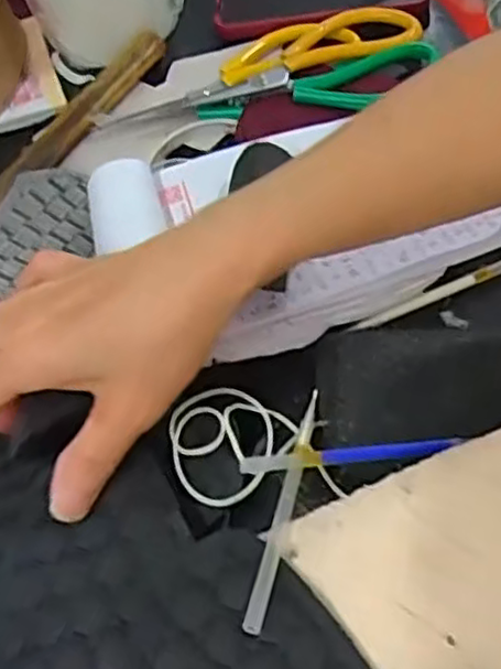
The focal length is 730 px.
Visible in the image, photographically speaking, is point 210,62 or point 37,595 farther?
point 210,62

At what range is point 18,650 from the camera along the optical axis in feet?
1.07

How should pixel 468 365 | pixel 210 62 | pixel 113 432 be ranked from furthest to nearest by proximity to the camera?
pixel 210 62
pixel 468 365
pixel 113 432

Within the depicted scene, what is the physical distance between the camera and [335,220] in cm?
29.9

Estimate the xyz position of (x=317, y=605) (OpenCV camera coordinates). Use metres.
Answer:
(0.028, 0.103, 0.304)

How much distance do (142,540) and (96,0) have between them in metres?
0.40

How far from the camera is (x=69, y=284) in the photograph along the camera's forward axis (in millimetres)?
316

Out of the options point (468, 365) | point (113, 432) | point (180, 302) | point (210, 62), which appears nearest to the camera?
point (180, 302)

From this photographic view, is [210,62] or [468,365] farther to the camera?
[210,62]

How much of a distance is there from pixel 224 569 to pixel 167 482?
0.152ft

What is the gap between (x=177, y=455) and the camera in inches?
13.95

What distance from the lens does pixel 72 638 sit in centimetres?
32.1

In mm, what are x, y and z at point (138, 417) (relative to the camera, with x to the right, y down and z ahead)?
(-43, 31, 310)

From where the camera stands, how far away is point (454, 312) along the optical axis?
383 millimetres

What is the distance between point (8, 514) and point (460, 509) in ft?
0.65

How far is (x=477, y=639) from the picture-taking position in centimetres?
28.7

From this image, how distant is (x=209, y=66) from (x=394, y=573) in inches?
14.81

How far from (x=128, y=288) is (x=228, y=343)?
106 mm

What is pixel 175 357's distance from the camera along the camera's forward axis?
295 mm

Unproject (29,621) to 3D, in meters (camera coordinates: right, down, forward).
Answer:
(-0.086, 0.111, 0.329)

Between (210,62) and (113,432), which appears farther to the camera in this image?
(210,62)

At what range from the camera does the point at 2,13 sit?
547mm

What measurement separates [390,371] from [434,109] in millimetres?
135
